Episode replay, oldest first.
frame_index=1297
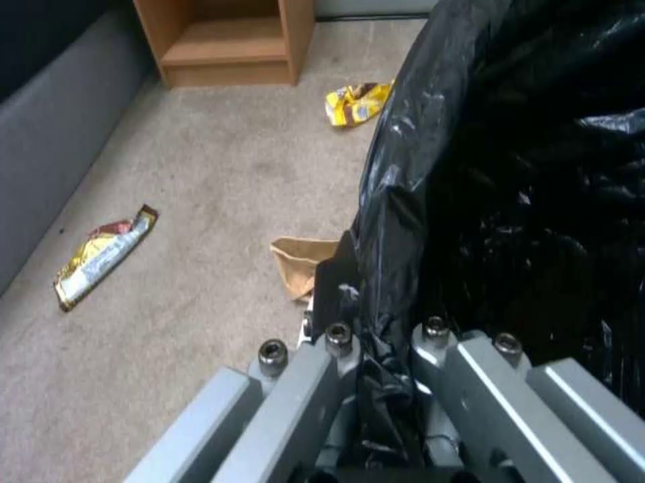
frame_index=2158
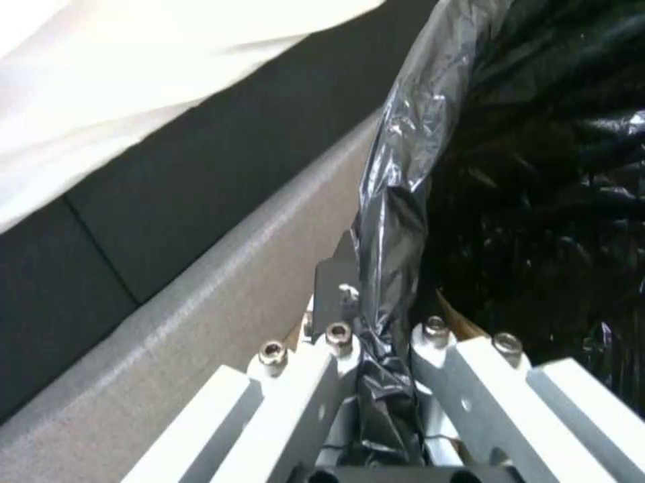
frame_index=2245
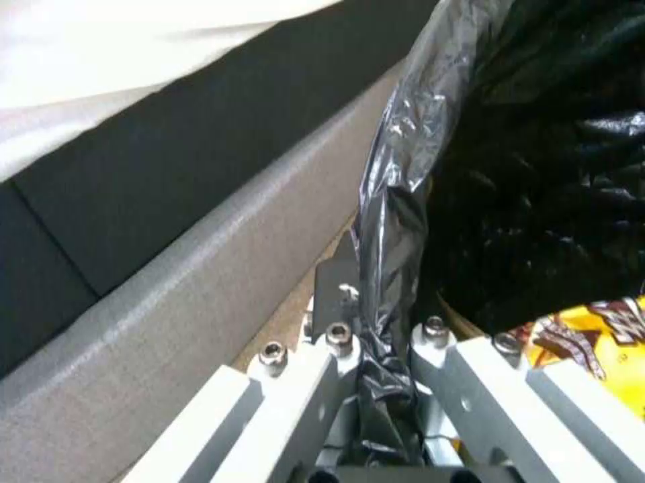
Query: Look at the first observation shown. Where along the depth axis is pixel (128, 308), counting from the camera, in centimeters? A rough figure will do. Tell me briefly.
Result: The distance from the camera to pixel (128, 308) is 56 centimetres.
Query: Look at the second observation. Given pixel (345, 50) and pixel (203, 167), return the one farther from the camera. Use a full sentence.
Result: Depth comparison of pixel (345, 50) and pixel (203, 167): the farther is pixel (345, 50).
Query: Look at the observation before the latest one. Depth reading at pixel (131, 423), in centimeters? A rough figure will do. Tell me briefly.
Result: The camera sees pixel (131, 423) at a depth of 37 centimetres.
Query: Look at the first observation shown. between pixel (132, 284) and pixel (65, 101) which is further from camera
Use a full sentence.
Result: Of pixel (132, 284) and pixel (65, 101), the one sitting further away is pixel (65, 101).
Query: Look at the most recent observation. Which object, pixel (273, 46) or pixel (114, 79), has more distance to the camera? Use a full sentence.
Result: Between pixel (273, 46) and pixel (114, 79), the one lying at greater depth is pixel (273, 46).
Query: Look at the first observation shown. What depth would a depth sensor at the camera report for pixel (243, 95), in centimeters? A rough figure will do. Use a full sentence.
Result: From the look of it, pixel (243, 95) is 88 centimetres from the camera.
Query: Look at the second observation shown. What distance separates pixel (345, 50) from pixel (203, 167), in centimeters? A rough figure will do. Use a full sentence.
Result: The actual distance between pixel (345, 50) and pixel (203, 167) is close to 22 centimetres.
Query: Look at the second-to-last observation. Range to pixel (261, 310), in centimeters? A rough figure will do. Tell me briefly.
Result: Looking through the camera, pixel (261, 310) is about 46 centimetres away.
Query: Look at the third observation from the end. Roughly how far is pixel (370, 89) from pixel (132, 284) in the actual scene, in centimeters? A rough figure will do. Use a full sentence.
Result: The actual distance between pixel (370, 89) and pixel (132, 284) is close to 58 centimetres.
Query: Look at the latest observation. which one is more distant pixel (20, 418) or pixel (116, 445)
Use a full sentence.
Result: Of the pair pixel (20, 418) and pixel (116, 445), the one farther out is pixel (116, 445).
